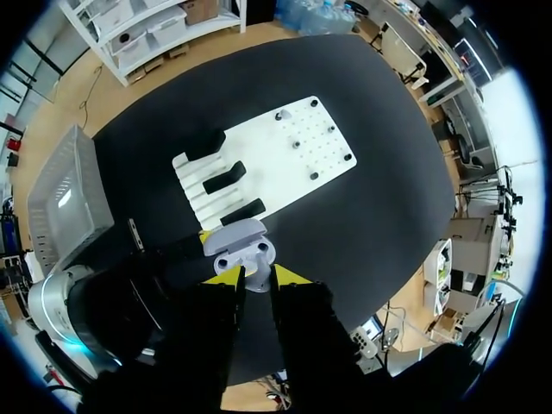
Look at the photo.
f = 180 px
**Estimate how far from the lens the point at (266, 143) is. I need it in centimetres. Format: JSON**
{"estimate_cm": 29.2}

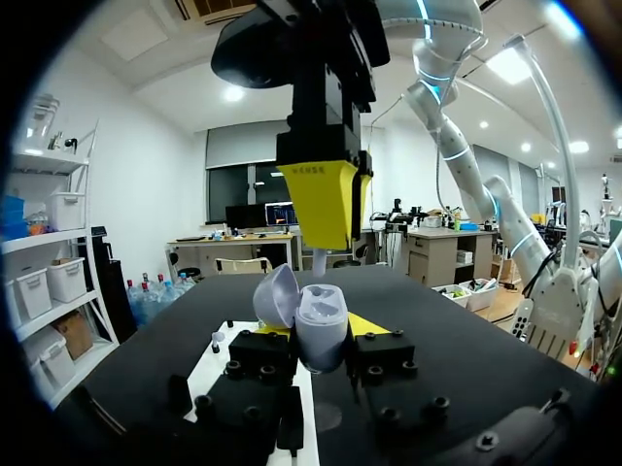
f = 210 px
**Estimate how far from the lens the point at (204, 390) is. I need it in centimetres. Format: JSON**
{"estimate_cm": 16.0}

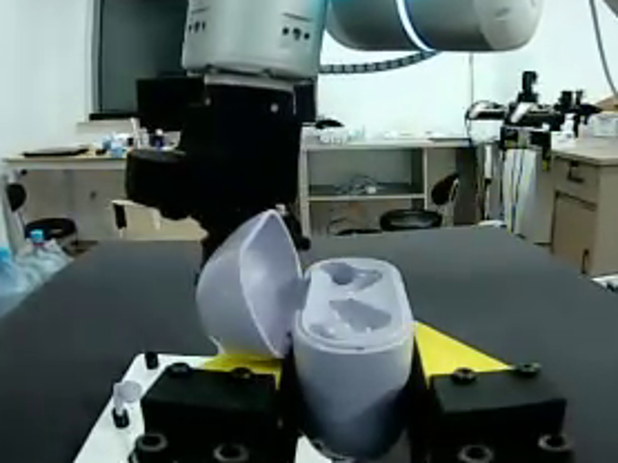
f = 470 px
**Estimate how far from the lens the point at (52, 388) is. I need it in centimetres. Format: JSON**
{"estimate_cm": 32.7}

